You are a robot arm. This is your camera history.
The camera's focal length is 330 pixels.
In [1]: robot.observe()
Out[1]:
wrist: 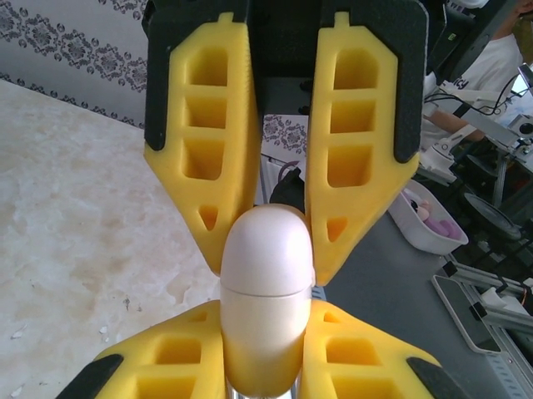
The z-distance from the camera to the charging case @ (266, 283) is 68 millimetres.
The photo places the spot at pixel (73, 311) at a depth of 336 millimetres.
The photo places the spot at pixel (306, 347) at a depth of 67 millimetres.
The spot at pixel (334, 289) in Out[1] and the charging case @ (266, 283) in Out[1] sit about 511 millimetres from each other.
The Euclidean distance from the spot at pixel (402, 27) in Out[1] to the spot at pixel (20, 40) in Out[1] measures 751 millimetres.
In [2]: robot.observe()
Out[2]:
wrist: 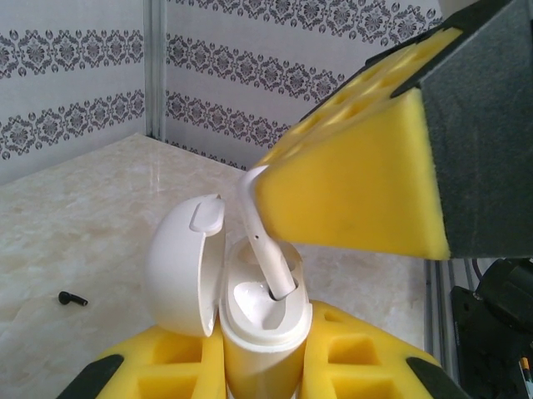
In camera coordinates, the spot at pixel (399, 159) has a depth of 62 millimetres.
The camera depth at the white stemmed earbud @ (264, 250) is 75 millimetres.
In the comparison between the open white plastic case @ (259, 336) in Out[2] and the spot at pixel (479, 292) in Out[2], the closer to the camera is the open white plastic case @ (259, 336) in Out[2].
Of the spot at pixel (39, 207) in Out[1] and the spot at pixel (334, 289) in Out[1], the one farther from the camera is the spot at pixel (334, 289) in Out[1].
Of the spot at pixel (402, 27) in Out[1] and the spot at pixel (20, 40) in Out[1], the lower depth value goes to the spot at pixel (402, 27) in Out[1].
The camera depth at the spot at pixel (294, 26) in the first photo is 103 millimetres.
